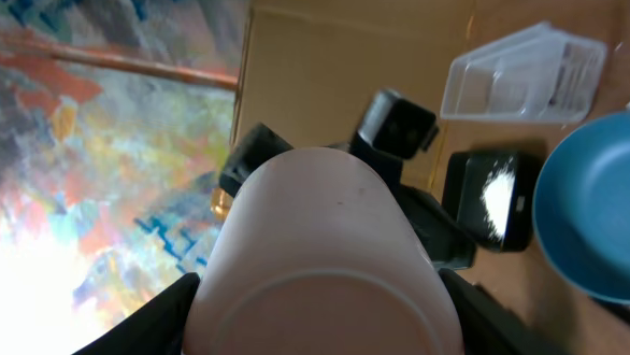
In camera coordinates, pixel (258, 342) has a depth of 0.066 m.
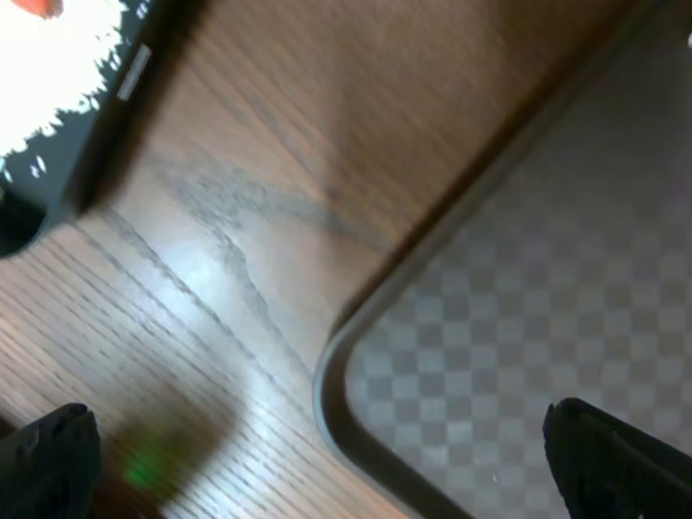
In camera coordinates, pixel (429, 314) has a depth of 0.227 m.
